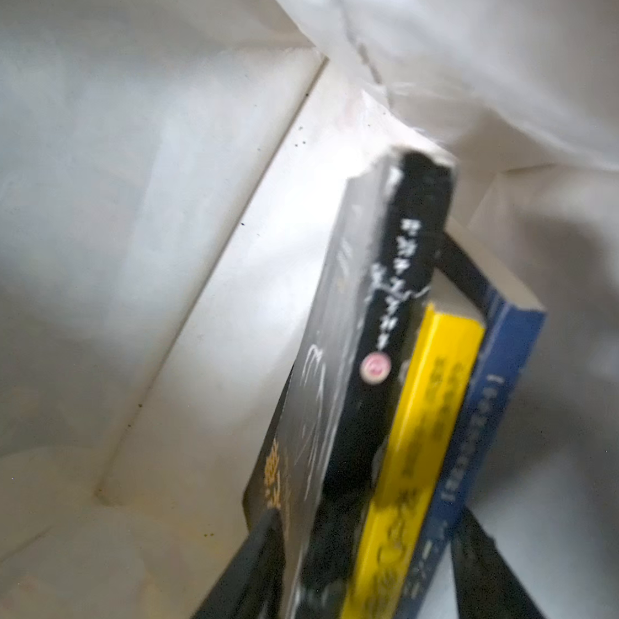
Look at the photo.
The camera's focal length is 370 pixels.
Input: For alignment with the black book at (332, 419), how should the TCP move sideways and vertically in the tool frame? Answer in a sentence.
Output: Shift 0.5 cm left and 3.4 cm up.
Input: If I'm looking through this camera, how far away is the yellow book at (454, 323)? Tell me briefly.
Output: Approximately 7.1 cm.
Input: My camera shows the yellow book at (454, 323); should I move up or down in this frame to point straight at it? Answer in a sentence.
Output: The gripper should go up.
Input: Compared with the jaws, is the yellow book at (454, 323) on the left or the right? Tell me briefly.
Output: right
